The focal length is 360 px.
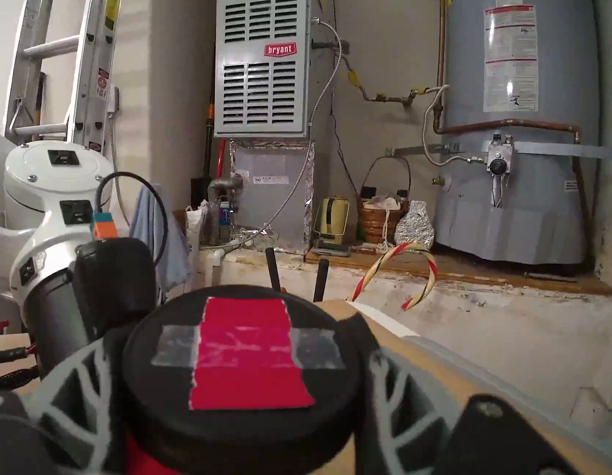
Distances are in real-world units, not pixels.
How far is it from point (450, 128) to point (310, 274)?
811 millimetres

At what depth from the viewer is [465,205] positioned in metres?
1.40

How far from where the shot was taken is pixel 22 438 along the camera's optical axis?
0.174 ft

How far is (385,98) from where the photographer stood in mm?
1798

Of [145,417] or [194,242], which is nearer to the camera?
[145,417]

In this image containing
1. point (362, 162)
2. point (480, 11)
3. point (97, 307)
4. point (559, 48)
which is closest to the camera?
point (97, 307)

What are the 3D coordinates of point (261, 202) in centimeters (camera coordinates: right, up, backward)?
(-17.9, 15.4, -150.3)

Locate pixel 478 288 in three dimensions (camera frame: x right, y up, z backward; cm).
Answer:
(58.1, -16.6, -122.1)

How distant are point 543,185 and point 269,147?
100.1 centimetres

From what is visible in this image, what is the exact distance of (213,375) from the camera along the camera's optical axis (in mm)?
88

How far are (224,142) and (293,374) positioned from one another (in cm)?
172.0

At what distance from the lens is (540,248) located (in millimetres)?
1264

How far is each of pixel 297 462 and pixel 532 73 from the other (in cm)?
152.2

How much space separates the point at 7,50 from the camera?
1471 millimetres

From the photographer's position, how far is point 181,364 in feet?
0.29

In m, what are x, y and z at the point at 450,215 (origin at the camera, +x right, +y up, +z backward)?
(0.580, 0.089, -1.471)

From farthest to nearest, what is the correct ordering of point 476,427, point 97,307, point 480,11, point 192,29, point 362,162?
point 362,162
point 192,29
point 480,11
point 97,307
point 476,427

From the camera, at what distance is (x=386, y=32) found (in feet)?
5.92

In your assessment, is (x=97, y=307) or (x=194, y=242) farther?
(x=194, y=242)

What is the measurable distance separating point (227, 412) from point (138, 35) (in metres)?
1.61

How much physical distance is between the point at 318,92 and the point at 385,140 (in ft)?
2.19

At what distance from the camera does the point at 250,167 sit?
148.4 cm

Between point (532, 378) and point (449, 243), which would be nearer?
point (532, 378)
